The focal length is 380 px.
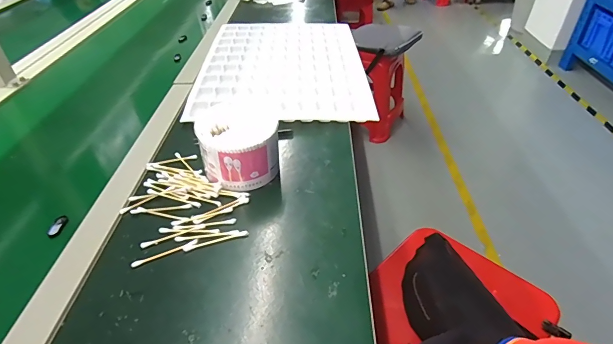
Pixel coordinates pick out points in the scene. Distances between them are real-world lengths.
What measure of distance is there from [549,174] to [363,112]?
4.908ft

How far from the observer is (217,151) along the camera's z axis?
18.42 inches

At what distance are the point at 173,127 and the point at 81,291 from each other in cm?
29.9

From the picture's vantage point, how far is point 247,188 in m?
0.499

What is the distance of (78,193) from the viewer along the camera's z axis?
1.000 meters

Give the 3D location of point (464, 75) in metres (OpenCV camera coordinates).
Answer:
(0.987, -0.606, 2.357)

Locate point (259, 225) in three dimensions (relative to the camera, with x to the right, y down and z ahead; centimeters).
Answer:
(-5.8, 6.6, 45.9)

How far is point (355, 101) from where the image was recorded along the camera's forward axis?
67.6 centimetres

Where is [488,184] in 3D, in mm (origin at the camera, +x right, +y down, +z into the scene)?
(776, 54, 1601)

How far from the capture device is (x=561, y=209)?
1.554 meters

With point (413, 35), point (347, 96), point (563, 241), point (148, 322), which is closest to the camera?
point (148, 322)

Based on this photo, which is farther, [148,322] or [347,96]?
[347,96]

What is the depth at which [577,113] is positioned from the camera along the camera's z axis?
7.091 ft

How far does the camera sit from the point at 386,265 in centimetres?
76.2

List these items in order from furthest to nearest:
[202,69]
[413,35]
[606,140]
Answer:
1. [606,140]
2. [413,35]
3. [202,69]

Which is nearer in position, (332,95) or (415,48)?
(332,95)

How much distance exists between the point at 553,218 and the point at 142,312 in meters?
1.631

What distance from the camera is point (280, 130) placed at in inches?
24.12

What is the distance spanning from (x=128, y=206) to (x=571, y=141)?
2.105 m

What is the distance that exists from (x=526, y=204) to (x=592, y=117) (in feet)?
3.361

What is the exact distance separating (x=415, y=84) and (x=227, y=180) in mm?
2061

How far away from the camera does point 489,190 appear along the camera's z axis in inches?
62.31

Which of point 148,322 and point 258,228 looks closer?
point 148,322
